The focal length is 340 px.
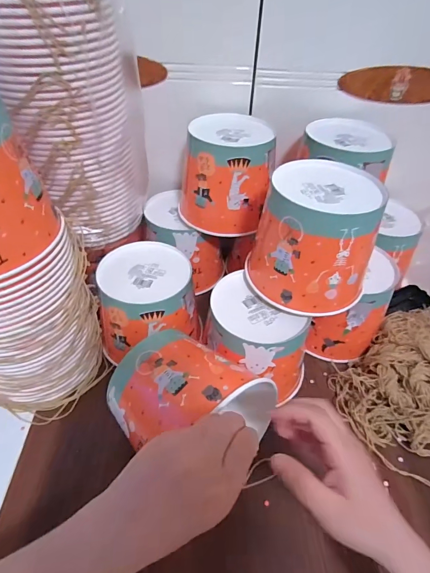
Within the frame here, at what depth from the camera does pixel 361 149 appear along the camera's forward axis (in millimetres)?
507

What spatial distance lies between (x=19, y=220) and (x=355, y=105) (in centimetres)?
63.6

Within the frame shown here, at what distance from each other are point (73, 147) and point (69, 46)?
102 mm

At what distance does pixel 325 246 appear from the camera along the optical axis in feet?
1.22

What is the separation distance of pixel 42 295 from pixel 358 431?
1.441ft

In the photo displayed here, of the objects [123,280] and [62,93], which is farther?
[123,280]

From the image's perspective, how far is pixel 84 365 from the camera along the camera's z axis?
490mm

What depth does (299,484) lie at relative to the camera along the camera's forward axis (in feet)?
0.83

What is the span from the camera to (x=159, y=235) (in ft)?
1.87

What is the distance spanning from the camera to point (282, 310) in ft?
1.44

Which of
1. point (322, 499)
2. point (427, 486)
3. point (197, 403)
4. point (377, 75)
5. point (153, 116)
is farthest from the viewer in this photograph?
point (153, 116)

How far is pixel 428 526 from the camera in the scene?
16.45 inches

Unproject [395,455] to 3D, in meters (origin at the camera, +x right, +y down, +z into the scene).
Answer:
(0.237, 0.221, 0.451)

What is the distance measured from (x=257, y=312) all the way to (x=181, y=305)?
104 mm

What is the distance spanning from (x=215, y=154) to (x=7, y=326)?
1.100ft

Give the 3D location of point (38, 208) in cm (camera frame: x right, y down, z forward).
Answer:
(-17.9, -7.9, 35.0)

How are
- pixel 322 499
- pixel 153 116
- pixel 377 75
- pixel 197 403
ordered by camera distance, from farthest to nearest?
1. pixel 153 116
2. pixel 377 75
3. pixel 197 403
4. pixel 322 499

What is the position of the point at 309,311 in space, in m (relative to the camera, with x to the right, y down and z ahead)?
(0.118, 0.031, 0.431)

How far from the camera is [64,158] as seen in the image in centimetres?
42.3

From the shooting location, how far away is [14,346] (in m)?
0.40

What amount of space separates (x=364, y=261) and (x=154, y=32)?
555 mm

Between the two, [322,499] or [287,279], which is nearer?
[322,499]

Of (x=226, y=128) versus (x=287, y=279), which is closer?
(x=287, y=279)
